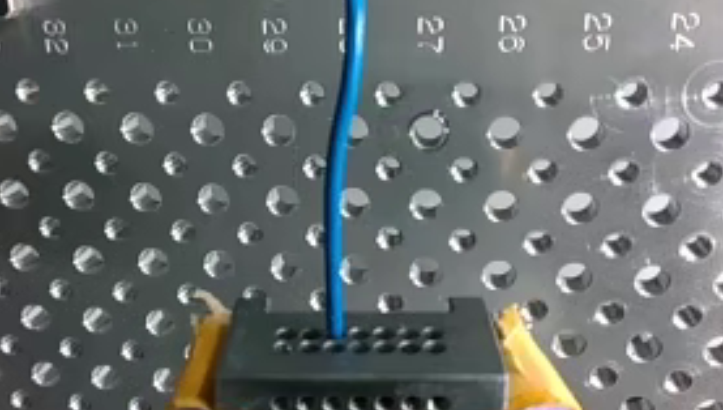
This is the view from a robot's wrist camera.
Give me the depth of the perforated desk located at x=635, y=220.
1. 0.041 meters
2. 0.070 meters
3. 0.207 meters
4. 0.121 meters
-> 3. 0.207 meters
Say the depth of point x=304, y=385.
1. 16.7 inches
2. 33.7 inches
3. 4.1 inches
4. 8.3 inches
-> 3. 4.1 inches
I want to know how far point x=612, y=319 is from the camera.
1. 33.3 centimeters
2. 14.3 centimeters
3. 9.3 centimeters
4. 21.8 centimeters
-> 4. 21.8 centimeters
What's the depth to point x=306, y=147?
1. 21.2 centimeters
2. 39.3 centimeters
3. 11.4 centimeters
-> 1. 21.2 centimeters
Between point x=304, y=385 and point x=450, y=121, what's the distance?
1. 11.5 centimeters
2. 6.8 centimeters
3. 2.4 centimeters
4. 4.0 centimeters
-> 1. 11.5 centimeters
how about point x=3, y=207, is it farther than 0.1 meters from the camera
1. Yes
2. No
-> 1. Yes
